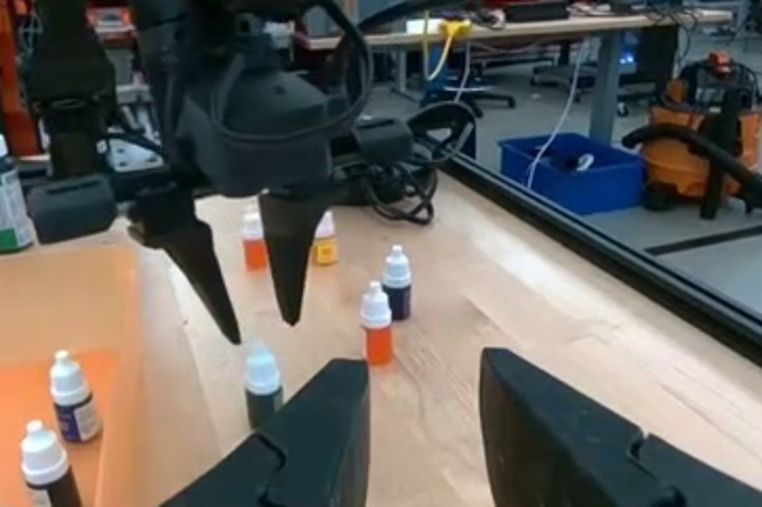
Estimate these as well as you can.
What is the depth gap between the gripper fingertips and the tiny white-topped bottle at (262, 377), along the approach direction only?
Around 19.9 centimeters.
do i go right to grab the tiny white-topped bottle at (262, 377)? (yes/no)
No.
